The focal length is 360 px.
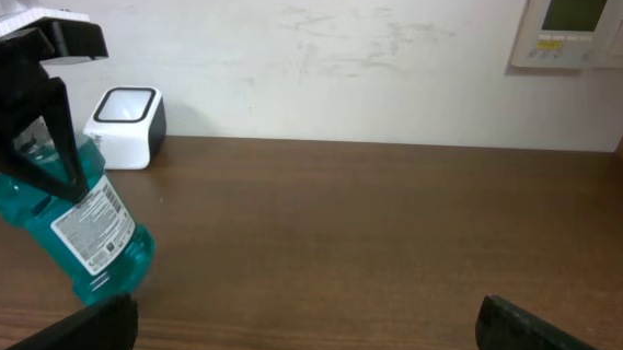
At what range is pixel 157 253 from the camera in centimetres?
36.0

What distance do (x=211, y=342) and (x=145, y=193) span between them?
25.9cm

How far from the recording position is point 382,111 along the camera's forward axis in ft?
2.041

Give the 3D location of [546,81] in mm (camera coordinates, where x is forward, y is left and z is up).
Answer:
(601, -395, 157)

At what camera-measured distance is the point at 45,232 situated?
23.7 cm

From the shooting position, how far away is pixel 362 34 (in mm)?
559

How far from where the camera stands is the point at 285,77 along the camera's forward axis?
59.0 cm

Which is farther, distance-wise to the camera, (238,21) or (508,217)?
(238,21)

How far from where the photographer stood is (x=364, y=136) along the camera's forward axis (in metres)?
0.645

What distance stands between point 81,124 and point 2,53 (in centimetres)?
50.0

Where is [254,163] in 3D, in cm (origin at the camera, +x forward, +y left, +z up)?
(55.0, 8.8, 1.7)

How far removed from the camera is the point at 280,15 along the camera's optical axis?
1.782 ft

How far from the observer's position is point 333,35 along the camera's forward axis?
559 millimetres

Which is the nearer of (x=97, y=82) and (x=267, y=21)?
(x=267, y=21)

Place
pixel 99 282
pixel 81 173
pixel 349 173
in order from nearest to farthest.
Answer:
pixel 81 173, pixel 99 282, pixel 349 173

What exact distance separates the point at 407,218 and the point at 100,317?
0.397 m

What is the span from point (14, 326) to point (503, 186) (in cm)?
58.4

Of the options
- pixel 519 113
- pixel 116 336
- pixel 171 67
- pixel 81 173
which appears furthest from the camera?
pixel 519 113

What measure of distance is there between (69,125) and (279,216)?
248mm

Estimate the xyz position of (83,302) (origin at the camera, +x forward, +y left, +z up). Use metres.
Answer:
(0.273, 0.180, -0.101)

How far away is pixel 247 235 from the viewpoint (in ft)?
1.288

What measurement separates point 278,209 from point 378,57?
30.7cm

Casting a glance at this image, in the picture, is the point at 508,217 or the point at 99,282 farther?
the point at 508,217
